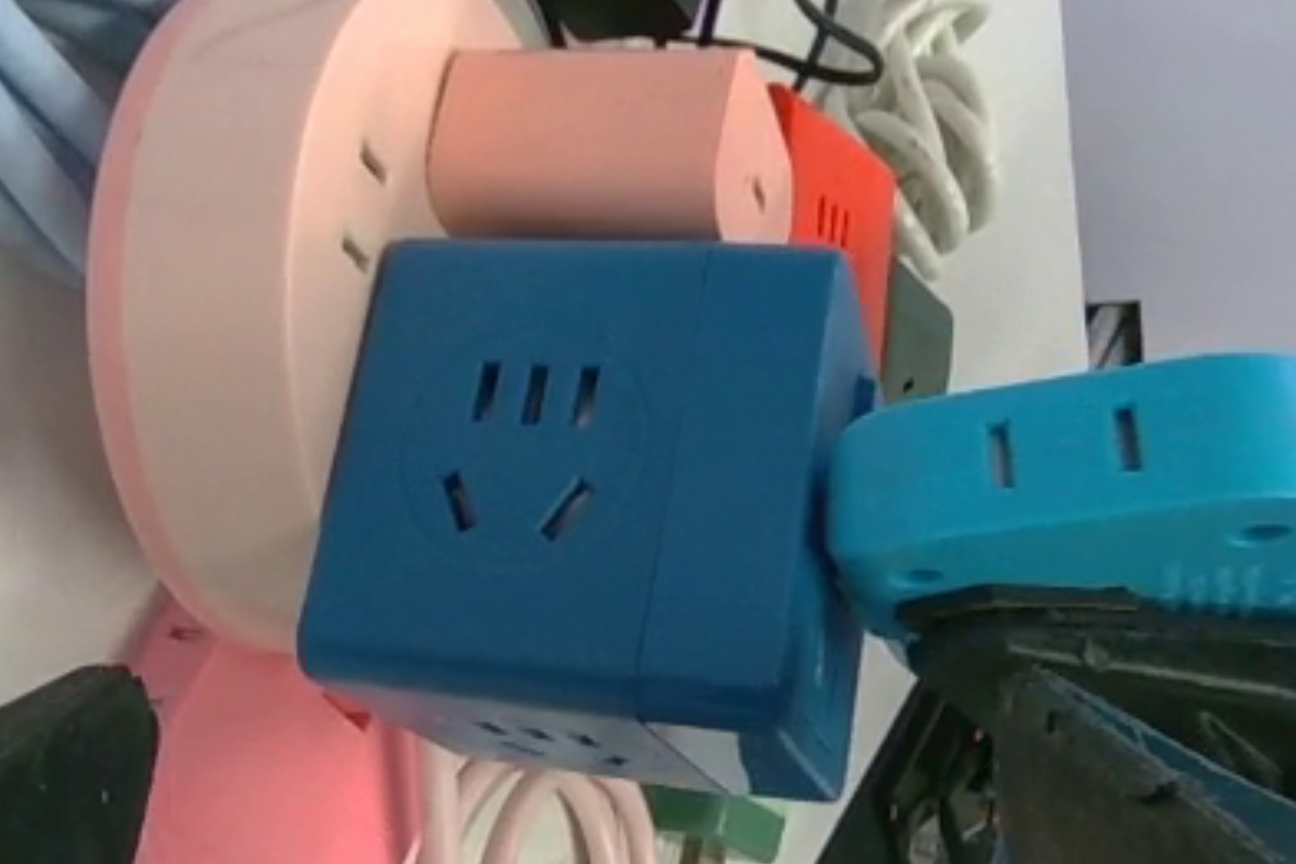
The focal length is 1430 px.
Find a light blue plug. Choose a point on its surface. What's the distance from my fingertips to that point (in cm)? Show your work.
Where the fingertips would meet: at (566, 694), depth ≈ 14.9 cm
Light blue plug: at (1142, 479), depth ≈ 14.5 cm
Ahead = object depth - fingertip depth = 14.5 - 14.9 = -0.4 cm
Right of the fingertips ≈ 5.9 cm
Down from the fingertips ≈ -2.2 cm
Straight-line distance = √(ahead² + right² + down²) = √((-0.4)² + 5.9² + (-2.2)²) = 6.3 cm
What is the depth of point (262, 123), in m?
0.16
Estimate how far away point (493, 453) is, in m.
0.17
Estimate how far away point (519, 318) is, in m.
0.17
